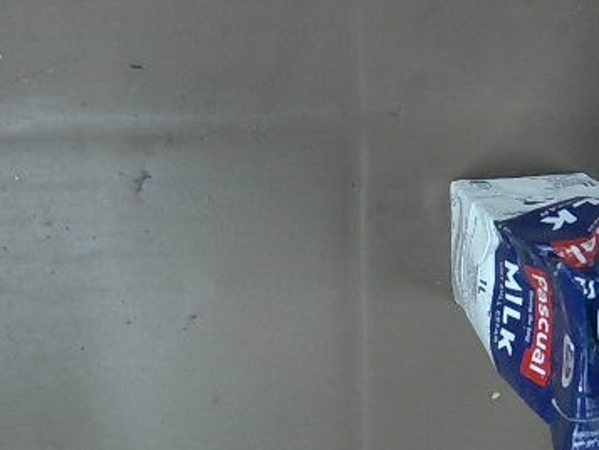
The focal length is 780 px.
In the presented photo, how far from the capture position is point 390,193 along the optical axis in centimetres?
43.2

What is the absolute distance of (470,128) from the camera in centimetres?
42.4

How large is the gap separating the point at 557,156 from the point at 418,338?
0.420 ft

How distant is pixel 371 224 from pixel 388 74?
3.24 inches

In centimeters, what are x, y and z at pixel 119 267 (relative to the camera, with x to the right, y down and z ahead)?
(-10.2, 2.4, 44.3)

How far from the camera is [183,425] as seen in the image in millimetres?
461

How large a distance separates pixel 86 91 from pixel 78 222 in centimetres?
7.3

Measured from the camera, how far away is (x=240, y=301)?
0.445 metres

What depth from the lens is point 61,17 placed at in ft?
1.370

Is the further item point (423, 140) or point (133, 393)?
point (133, 393)

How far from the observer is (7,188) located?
43.6cm

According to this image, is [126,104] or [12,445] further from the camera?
[12,445]

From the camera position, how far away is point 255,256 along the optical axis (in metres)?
0.440

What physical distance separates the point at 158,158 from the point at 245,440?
0.173m

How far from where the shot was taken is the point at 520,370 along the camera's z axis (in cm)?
30.2

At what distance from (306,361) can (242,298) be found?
0.053m

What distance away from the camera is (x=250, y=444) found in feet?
1.516

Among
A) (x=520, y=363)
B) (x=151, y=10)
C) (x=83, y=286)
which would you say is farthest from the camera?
(x=83, y=286)

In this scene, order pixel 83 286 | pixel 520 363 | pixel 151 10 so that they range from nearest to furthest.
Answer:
pixel 520 363 < pixel 151 10 < pixel 83 286

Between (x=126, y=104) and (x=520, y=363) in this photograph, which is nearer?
(x=520, y=363)

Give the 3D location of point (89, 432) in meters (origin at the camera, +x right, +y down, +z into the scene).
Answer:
(-0.124, 0.123, 0.463)

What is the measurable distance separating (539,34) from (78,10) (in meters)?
0.245

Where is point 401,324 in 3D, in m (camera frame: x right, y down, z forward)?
(0.059, 0.057, 0.446)
